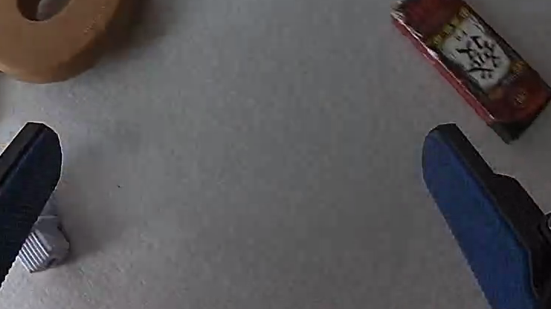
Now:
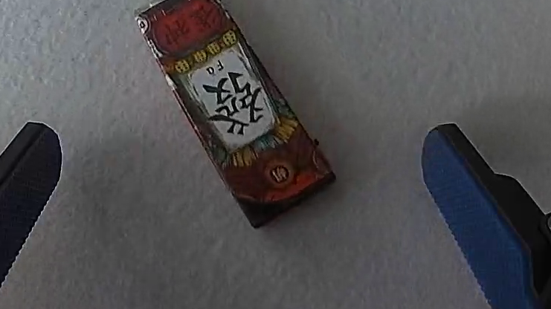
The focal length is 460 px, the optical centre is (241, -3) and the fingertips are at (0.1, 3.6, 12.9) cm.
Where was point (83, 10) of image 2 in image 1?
[337, 17]
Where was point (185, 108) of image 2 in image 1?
[448, 68]
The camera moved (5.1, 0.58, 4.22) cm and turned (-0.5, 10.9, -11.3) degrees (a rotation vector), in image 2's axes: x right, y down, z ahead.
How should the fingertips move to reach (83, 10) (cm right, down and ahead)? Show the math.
In image 1: (337, 17)
Lens distortion: small
With the camera's turn undone = (337, 17) rotated by (0.5, -10.9, 11.3) degrees = (243, 22)
Parallax in x = 243 - 83 = 160 px
Pixels from centre = 243 - 241 = 2 px
Depth = (focal length * move right - pixels from centre * move ahead) / parallax = (460 * 5.1 - 2 * 4.22) / 160 = (2346 - 8.44) / 160 = 2337.56 / 160 = 14.6 cm
Right of the camera: about -5.2 cm
Down from the camera: about 0.4 cm
Offset = (right, down, depth) - fingertips = (-5.2, 0.4, 14.6) - (0.1, 3.6, 12.9) = (-5.3, -3.2, 1.7) cm
If I closed now, would that point be between the fingertips? no
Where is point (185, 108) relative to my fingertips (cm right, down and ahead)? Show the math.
In image 1: (448, 68)
Lens distortion: too large to triangulate
Estimated depth: about 11.4 cm
Right of the camera = (x - centre x) * depth / focal length = (185 - 241) * 11.4 / 460 = -1.4 cm
Down from the camera = (y - centre y) * depth / focal length = (108 - (-3)) * 11.4 / 460 = 2.8 cm
Offset = (right, down, depth) - fingertips = (-1.4, 2.8, 11.4) - (0.1, 3.6, 12.9) = (-1.5, -0.8, -1.5) cm
If I closed now, would that point be between the fingertips? maybe
